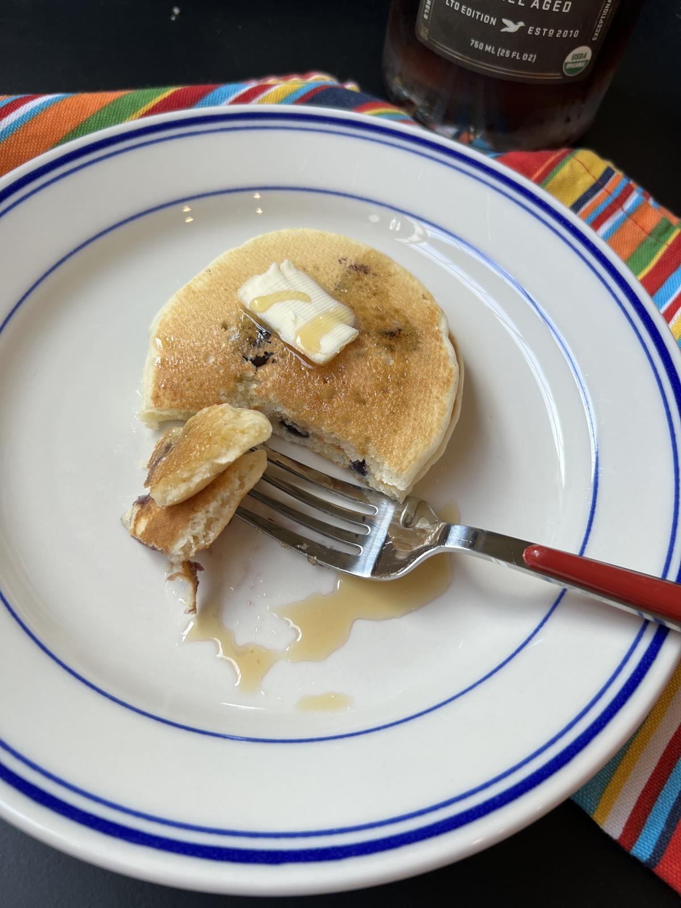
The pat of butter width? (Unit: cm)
around 2.1cm
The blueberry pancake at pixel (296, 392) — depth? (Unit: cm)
around 29.9cm
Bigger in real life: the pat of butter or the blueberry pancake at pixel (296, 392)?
the blueberry pancake
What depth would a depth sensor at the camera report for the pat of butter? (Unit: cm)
around 29.9cm
